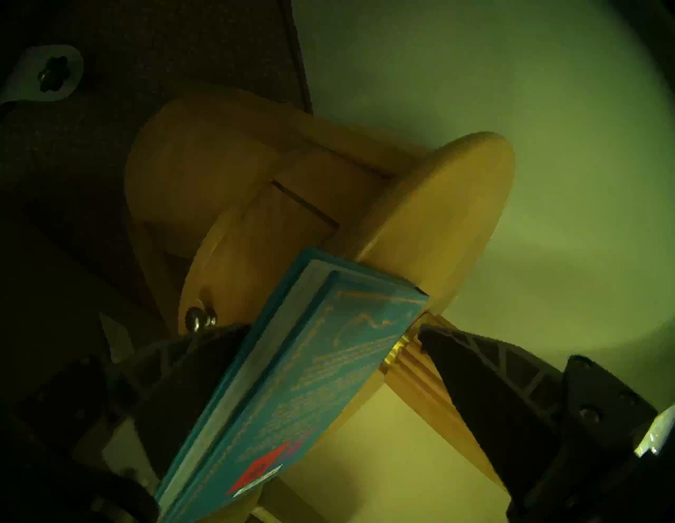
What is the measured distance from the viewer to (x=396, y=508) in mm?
773

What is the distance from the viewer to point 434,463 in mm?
854

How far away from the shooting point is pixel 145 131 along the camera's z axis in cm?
41.1

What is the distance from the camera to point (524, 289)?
56.1 centimetres

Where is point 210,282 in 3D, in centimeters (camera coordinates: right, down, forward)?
(-9.3, 1.7, 18.6)

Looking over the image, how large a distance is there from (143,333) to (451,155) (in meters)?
0.68

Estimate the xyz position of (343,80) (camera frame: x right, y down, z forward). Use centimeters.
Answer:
(2.1, -44.2, 59.1)

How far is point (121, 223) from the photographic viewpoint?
0.55 m

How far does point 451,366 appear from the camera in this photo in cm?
8.5

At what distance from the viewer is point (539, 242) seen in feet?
1.52

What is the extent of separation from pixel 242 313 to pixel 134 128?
579 millimetres

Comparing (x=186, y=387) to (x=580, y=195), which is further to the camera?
(x=580, y=195)

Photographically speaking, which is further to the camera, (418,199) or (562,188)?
(562,188)

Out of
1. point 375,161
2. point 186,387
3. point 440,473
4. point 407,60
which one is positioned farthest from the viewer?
point 440,473

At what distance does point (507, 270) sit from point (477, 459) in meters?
0.45

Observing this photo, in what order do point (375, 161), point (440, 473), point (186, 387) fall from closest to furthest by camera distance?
point (186, 387) → point (375, 161) → point (440, 473)

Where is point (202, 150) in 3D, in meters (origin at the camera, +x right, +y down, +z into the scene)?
(-0.279, -0.229, 0.505)

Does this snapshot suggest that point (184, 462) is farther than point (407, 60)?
No

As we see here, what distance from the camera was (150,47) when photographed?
399 mm

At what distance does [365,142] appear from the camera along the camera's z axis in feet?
0.64

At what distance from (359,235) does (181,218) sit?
1.868ft

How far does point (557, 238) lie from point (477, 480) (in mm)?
953

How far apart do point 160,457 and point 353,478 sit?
1103mm
